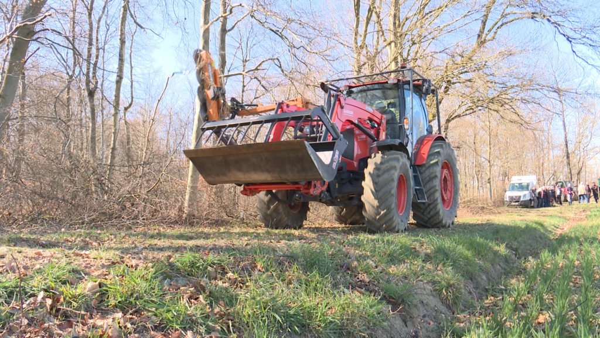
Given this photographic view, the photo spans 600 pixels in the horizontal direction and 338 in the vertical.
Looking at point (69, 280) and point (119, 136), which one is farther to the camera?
point (119, 136)

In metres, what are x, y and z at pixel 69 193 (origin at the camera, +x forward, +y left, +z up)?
(7.21, 4.21, -0.44)

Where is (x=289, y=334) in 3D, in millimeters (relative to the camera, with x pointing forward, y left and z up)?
(2697, 70, -1131)

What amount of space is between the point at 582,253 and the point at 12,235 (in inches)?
319

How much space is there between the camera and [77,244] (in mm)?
4285

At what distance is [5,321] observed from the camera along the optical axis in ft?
7.07

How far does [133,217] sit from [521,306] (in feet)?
21.2

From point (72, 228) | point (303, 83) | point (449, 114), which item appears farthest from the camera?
point (449, 114)

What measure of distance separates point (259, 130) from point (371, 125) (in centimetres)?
235

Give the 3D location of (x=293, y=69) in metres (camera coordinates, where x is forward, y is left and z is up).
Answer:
(9.12, 0.14, 2.29)

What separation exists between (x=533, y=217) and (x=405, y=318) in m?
11.6

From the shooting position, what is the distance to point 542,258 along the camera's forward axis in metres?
5.16

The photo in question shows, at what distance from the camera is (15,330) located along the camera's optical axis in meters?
2.11

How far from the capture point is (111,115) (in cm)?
2195

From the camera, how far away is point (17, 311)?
2.23 metres

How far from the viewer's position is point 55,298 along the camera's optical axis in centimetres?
237

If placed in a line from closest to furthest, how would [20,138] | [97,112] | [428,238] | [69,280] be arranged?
[69,280]
[428,238]
[20,138]
[97,112]

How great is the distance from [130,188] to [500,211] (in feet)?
54.8

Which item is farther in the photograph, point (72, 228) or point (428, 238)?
point (72, 228)

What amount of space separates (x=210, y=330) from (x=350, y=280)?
149 cm

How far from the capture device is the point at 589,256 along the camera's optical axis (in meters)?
5.45

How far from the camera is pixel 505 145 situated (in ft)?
118

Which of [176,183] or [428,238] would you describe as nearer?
[428,238]
